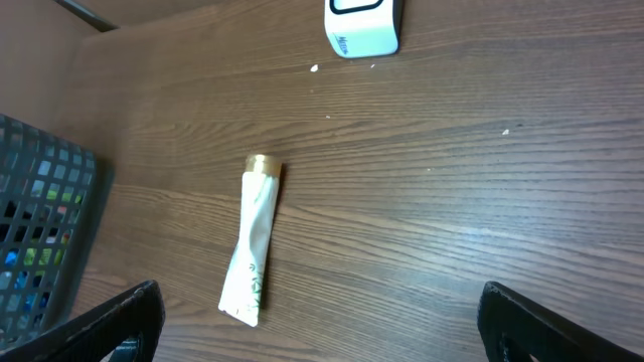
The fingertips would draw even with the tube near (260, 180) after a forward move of 31.0 cm.
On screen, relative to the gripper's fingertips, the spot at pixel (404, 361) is lower.
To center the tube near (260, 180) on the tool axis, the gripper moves 7.8 cm to the left and 10.4 cm down.
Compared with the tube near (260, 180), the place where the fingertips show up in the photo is lower.
